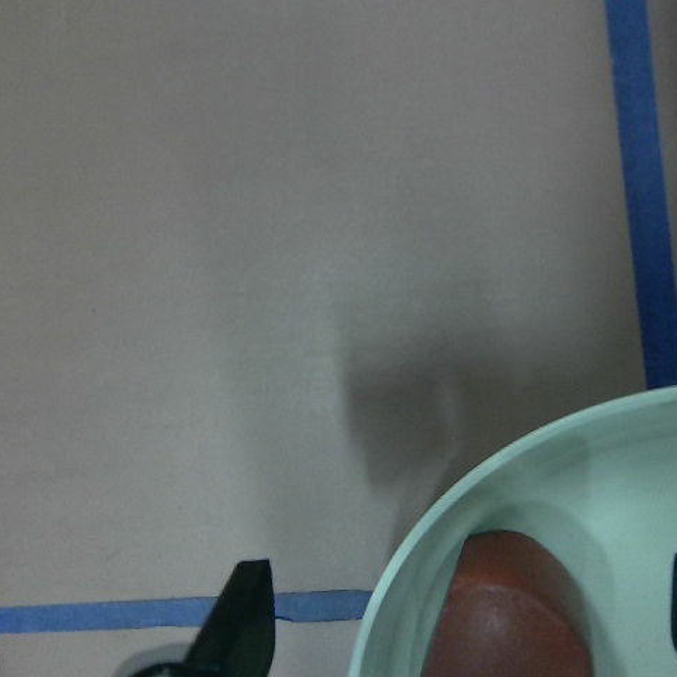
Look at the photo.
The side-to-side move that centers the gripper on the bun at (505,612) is 0.3 in to the right.
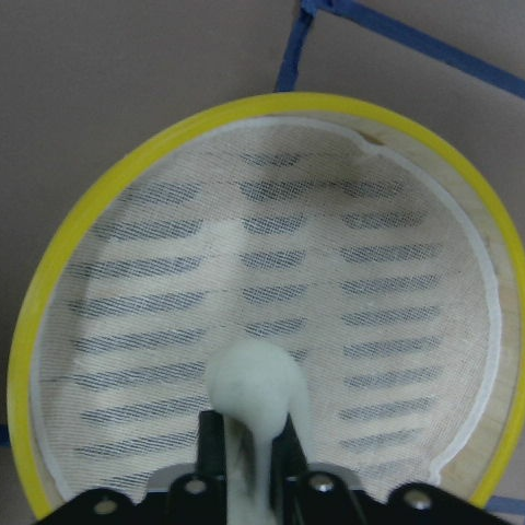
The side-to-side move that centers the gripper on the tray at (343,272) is 2.0 in to the right.
